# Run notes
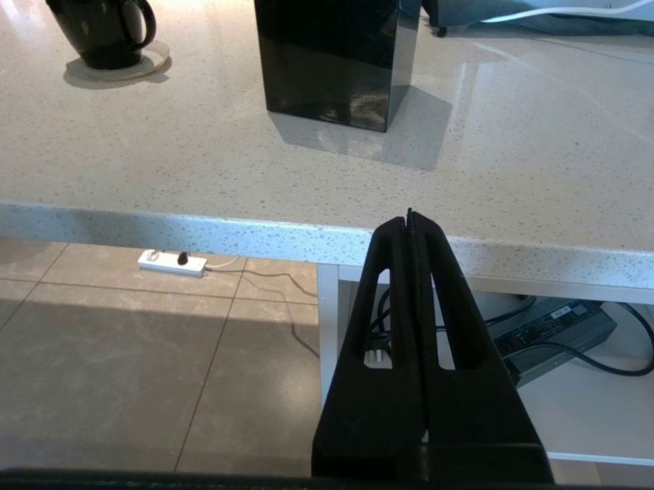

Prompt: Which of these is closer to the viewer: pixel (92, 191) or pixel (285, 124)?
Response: pixel (92, 191)

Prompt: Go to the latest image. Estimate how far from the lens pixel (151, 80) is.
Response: 50.2 centimeters

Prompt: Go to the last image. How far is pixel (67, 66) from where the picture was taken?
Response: 52.4 centimeters

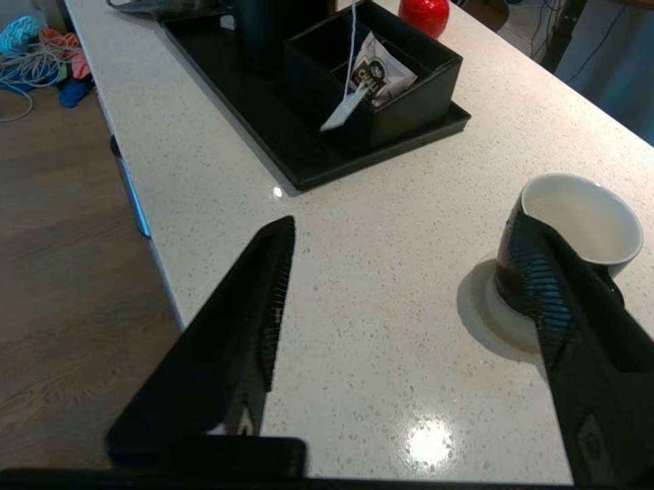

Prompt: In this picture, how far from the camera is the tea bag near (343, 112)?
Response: 44.8 centimeters

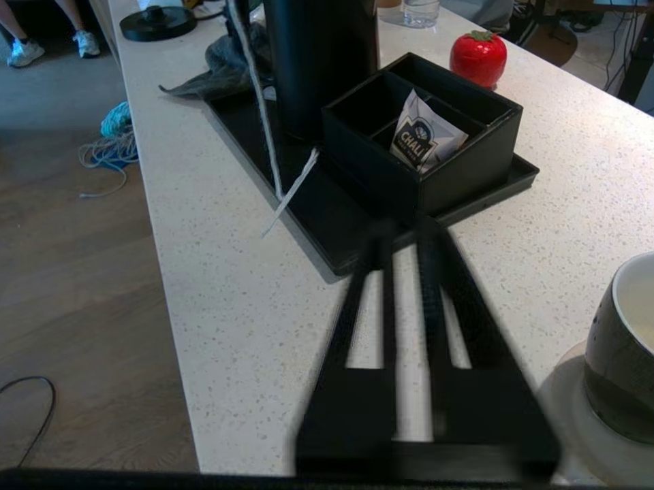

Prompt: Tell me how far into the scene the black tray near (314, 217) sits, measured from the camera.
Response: 43.2 centimeters

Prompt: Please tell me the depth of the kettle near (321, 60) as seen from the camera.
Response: 45.5 centimeters

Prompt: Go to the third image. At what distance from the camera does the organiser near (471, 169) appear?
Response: 38.7 centimeters

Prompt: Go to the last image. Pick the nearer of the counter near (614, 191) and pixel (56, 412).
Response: the counter near (614, 191)

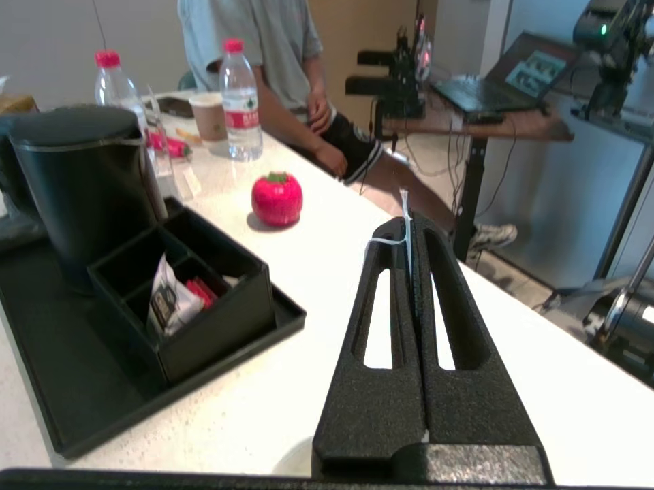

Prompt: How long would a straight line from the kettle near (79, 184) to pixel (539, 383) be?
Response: 49.4 centimeters

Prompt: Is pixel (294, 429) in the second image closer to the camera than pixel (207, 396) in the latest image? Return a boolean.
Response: true

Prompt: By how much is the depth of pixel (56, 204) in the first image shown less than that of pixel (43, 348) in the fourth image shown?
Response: 11.3 centimeters

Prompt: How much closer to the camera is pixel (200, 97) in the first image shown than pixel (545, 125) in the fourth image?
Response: 68.1 centimeters

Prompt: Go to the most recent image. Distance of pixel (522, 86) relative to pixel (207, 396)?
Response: 125.8 centimeters

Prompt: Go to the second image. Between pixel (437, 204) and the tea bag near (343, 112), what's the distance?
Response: 13.3 centimeters

